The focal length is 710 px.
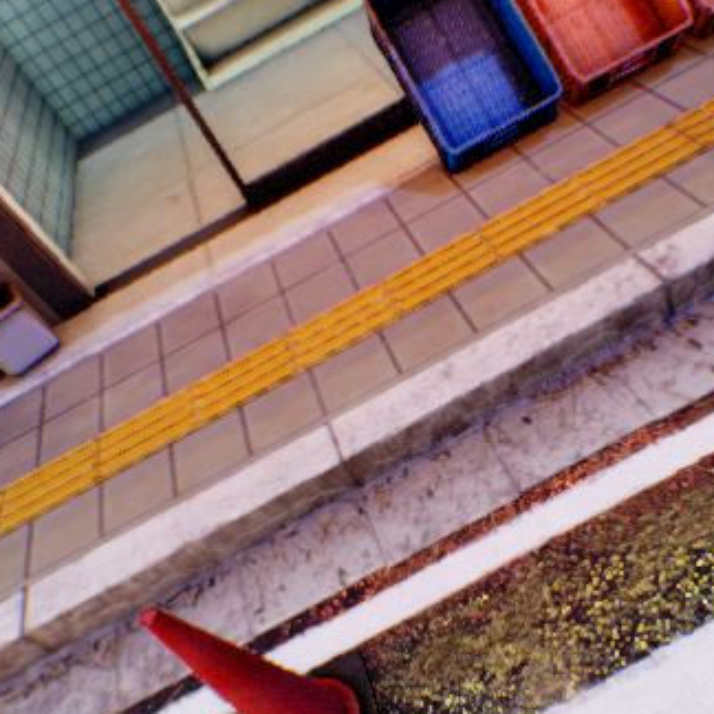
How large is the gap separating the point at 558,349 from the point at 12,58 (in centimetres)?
570

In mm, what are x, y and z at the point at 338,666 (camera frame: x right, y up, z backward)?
(-54, -1028, -2239)

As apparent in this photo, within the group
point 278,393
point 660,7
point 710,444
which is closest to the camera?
point 710,444

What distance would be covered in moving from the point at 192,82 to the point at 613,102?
4.36 meters

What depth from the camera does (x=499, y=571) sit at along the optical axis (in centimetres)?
225

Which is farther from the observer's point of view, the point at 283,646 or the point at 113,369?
the point at 113,369

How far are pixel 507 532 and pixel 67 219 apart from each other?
14.2 feet

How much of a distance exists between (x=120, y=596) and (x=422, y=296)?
1729 millimetres

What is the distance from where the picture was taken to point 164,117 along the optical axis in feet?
21.2

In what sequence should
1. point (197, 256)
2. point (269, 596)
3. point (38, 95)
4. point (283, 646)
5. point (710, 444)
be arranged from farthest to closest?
point (38, 95) → point (197, 256) → point (269, 596) → point (283, 646) → point (710, 444)

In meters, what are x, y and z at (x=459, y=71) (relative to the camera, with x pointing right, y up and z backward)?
(0.56, 1.45, -3.82)

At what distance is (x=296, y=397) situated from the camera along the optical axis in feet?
9.94

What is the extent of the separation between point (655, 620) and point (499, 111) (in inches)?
108

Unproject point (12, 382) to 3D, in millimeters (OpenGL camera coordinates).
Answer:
(-1888, -183, -4246)

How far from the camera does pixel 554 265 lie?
290cm

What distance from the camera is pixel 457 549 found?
7.82ft

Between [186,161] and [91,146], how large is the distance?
65.4 inches

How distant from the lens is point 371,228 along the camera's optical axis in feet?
12.3

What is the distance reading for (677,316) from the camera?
8.69ft

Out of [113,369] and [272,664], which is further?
[113,369]

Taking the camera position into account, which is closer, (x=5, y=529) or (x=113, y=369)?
(x=5, y=529)

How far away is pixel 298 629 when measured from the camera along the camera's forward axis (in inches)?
96.3

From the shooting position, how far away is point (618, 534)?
214cm
